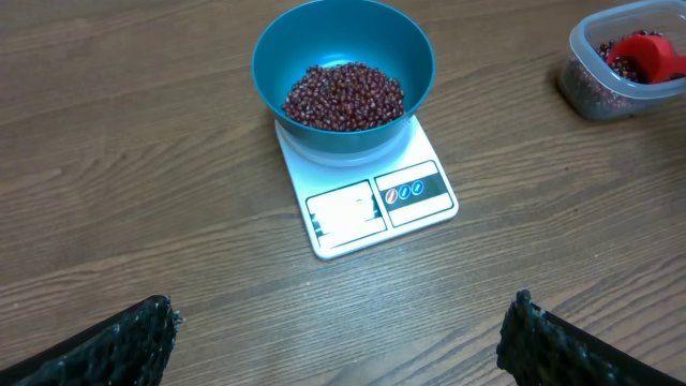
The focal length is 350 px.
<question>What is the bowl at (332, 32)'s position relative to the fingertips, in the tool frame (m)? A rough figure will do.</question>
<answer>0.01 m left / 0.06 m up / 0.34 m forward</answer>
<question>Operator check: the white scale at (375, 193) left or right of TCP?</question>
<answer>right</answer>
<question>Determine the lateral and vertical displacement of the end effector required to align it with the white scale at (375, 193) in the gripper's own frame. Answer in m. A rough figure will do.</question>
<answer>0.03 m right / 0.08 m down</answer>
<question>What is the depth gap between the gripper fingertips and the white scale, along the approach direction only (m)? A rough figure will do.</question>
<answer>0.25 m</answer>
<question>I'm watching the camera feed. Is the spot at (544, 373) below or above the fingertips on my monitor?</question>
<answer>below</answer>
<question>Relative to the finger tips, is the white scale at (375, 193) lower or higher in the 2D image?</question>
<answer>higher</answer>
